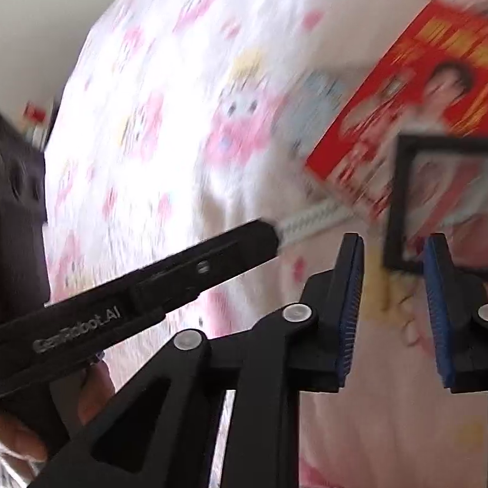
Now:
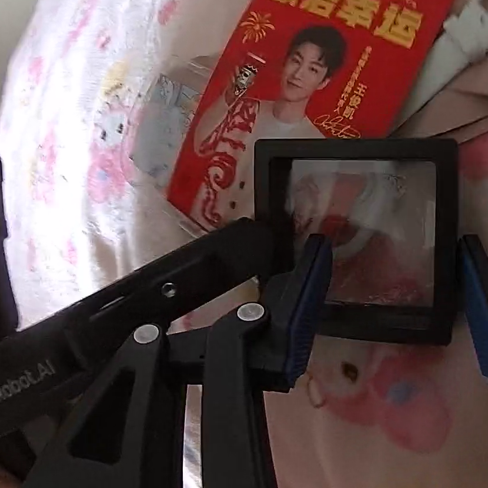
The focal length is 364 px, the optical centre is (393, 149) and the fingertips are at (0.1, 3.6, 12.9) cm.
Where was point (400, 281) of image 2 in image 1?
out of view
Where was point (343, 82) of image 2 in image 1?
[470, 101]
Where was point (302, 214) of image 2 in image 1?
[426, 189]
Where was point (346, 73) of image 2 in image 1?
[472, 96]
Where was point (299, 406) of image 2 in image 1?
[390, 347]
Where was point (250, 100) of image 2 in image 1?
[396, 104]
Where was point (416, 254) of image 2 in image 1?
out of view
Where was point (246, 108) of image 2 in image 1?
[392, 109]
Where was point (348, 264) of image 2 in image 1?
[456, 227]
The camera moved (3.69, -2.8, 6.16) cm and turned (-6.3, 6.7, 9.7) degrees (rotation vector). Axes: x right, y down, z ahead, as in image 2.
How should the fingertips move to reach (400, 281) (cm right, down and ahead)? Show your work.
Match in image 1: out of view, so can't triangulate
Depth by eye ≈ 12.2 cm
Right of the camera ≈ 0.3 cm
Down from the camera ≈ 4.6 cm
Offset = (right, down, depth) - fingertips = (0.3, 4.6, 12.2) - (0.1, 3.6, 12.9) = (0.2, 1.0, -0.7) cm
Between the fingers? yes
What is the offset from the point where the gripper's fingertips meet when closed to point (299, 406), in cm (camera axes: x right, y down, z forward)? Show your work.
Match in image 1: (390, 347)
Lens distortion: too large to triangulate
Depth by eye ≈ 13.2 cm
Right of the camera ≈ -4.3 cm
Down from the camera ≈ 11.8 cm
Offset = (right, down, depth) - fingertips = (-4.3, 11.8, 13.2) - (0.1, 3.6, 12.9) = (-4.4, 8.2, 0.3) cm
Between the fingers? no
